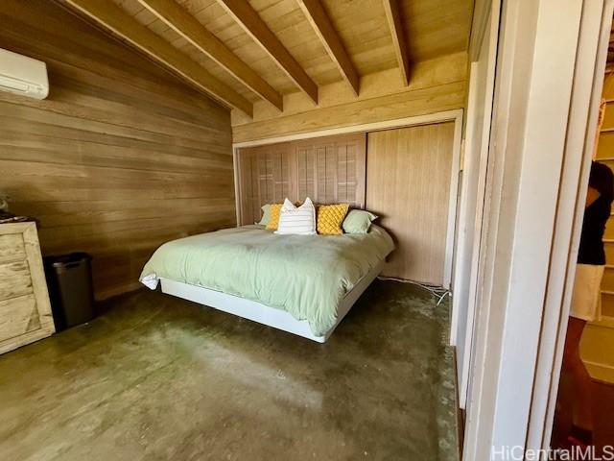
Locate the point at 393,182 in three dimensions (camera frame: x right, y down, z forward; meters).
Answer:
(1.05, -0.58, 2.96)

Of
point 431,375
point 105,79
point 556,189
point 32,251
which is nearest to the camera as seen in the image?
point 556,189

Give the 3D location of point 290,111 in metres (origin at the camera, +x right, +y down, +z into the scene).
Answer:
(-0.23, -1.63, 3.36)

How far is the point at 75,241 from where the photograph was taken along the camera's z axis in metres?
2.37

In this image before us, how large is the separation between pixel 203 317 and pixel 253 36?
2.50m

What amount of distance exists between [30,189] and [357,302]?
10.2 ft

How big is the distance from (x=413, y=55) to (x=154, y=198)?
3.28 meters

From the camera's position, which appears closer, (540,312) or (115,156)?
(540,312)

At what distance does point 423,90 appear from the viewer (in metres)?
2.58

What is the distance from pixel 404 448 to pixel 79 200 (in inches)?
127

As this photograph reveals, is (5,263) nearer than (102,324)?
Yes

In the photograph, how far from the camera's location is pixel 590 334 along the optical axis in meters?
1.47

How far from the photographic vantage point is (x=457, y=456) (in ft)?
3.43

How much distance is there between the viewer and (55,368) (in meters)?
1.59

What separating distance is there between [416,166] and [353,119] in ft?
3.09

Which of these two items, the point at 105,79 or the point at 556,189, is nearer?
the point at 556,189

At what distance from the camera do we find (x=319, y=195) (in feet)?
11.1

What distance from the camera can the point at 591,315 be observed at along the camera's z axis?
95cm

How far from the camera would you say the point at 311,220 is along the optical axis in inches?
107

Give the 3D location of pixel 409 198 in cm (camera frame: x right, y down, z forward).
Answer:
(121, -38, 290)

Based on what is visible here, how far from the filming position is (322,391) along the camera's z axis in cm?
140

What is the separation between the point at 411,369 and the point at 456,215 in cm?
170

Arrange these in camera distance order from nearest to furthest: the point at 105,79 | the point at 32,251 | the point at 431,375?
the point at 431,375 → the point at 32,251 → the point at 105,79
